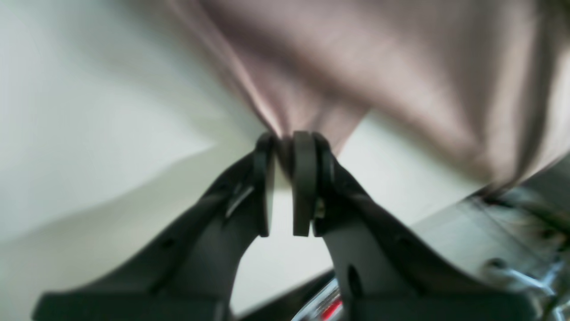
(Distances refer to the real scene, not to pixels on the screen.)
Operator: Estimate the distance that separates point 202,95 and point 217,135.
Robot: roughly 2 cm
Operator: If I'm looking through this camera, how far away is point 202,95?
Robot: Depth: 11 cm.
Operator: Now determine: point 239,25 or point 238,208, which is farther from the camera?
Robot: Farther: point 239,25
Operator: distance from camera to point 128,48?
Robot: 10 cm.
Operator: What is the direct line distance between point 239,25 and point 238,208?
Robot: Estimated: 8 cm.
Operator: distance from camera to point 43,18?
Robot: About 9 cm.
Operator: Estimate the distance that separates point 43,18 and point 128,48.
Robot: My estimate is 3 cm.
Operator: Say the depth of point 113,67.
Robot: Approximately 10 cm.
